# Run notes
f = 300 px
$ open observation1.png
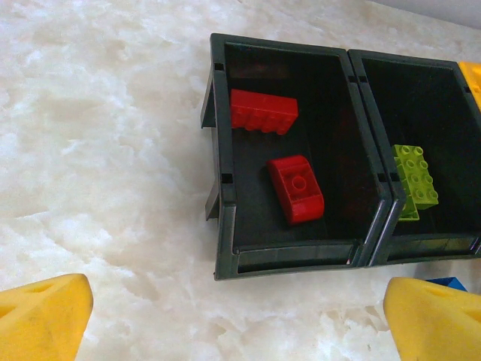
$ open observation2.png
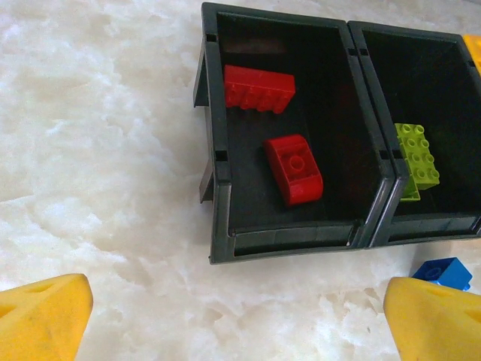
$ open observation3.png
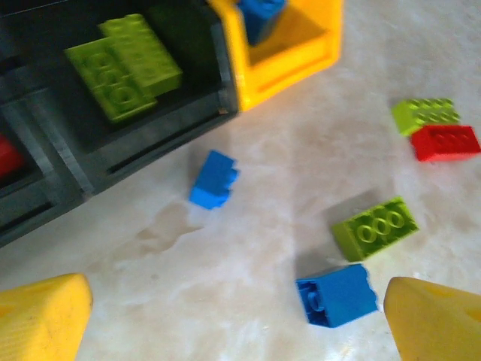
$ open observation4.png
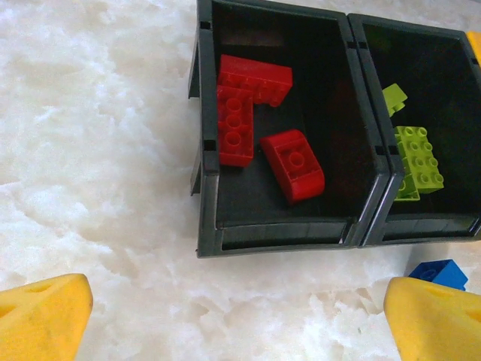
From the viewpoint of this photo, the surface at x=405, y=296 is 8.4 cm away.
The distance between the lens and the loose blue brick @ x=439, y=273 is 22.7 cm.
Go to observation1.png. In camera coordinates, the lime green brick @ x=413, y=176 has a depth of 28.8 cm.
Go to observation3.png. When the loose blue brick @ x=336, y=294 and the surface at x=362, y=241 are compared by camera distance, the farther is the surface at x=362, y=241.
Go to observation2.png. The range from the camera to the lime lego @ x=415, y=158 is 27.9 cm.
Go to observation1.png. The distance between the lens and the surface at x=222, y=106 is 20.4 cm.
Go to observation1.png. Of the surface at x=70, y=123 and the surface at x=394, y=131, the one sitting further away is the surface at x=394, y=131.
